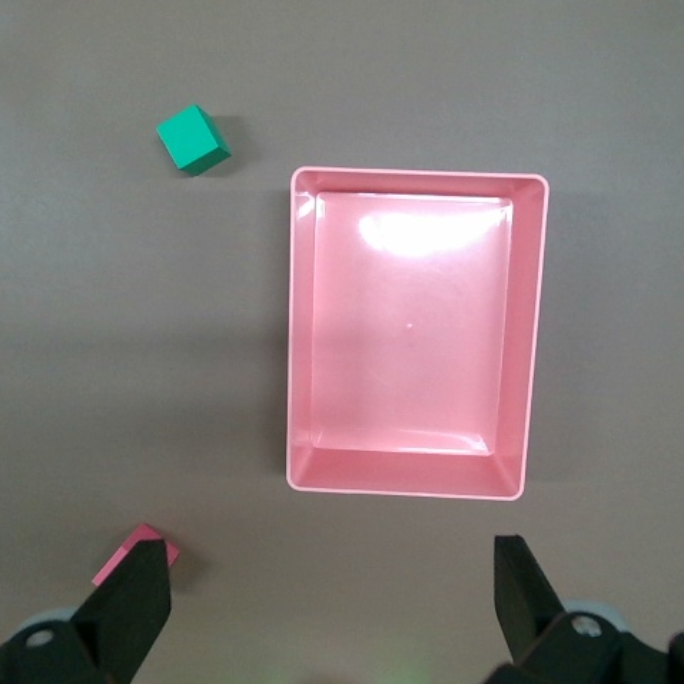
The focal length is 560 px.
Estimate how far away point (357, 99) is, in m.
0.596
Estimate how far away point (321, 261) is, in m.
0.627
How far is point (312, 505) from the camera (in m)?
0.674
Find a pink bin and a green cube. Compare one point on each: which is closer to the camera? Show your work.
Pink bin: pixel (417, 265), depth ≈ 62.3 cm
Green cube: pixel (195, 143), depth ≈ 55.9 cm
Compare the depths: 55.9 < 62.3
Answer: green cube
